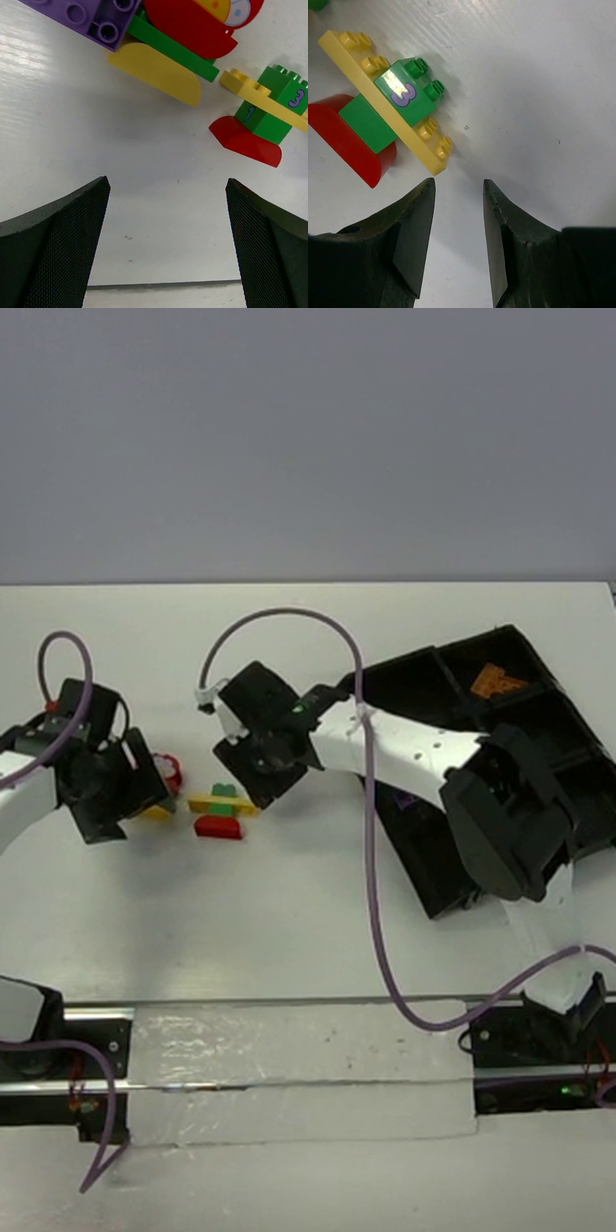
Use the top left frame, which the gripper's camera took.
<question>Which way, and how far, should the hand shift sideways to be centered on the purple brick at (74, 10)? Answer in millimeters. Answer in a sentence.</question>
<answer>For the fingers to line up with the purple brick at (74, 10), the hand should shift 41 millimeters to the left.</answer>
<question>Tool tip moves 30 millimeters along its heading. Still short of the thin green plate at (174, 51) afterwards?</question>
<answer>Yes</answer>
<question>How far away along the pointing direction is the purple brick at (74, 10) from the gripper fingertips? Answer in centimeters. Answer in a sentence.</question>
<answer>To be level with the purple brick at (74, 10), the gripper must still advance 4.2 centimeters.</answer>
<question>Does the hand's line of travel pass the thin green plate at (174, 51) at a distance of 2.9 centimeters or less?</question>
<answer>No</answer>
